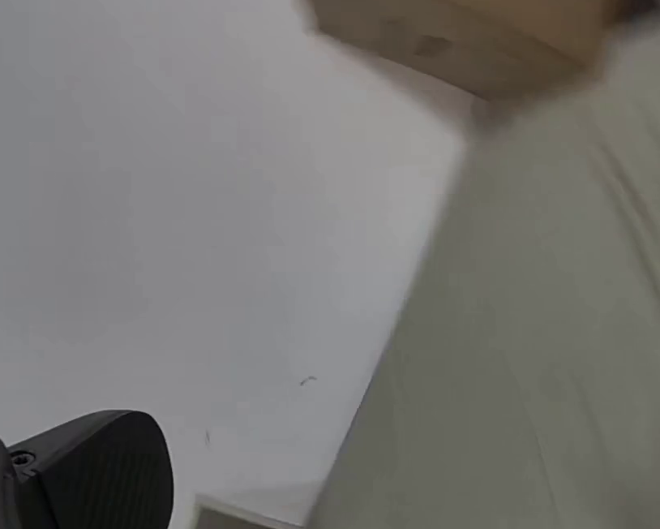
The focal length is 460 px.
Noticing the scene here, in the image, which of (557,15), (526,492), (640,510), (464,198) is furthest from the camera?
(464,198)

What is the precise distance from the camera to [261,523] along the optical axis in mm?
1424

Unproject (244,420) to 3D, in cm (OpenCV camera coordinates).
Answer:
(-28.3, 49.9, 143.3)

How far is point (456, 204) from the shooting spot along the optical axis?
1.095 m

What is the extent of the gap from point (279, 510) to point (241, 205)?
108.8 cm

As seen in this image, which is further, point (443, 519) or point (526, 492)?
point (443, 519)

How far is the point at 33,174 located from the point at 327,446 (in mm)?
1241

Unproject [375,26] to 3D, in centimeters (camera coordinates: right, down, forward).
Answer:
(8.1, -49.0, 86.5)

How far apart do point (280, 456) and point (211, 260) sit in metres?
0.682

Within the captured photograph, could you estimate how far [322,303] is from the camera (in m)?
1.306

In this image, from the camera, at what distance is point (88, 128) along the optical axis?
1.193m

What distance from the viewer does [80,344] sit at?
139.2 centimetres

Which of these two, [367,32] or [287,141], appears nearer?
[367,32]

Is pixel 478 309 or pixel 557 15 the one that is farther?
pixel 478 309

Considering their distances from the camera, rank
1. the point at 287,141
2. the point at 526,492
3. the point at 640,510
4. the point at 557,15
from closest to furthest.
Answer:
1. the point at 640,510
2. the point at 526,492
3. the point at 557,15
4. the point at 287,141

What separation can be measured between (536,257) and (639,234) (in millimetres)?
211

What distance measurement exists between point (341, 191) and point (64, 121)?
0.848m

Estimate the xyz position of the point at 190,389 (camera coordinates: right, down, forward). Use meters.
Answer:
(-0.444, 0.395, 1.410)

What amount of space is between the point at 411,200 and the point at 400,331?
348 mm

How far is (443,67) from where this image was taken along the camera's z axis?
955mm

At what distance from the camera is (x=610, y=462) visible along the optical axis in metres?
0.332

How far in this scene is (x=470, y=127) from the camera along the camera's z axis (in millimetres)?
1154

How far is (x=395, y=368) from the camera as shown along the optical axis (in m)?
1.112
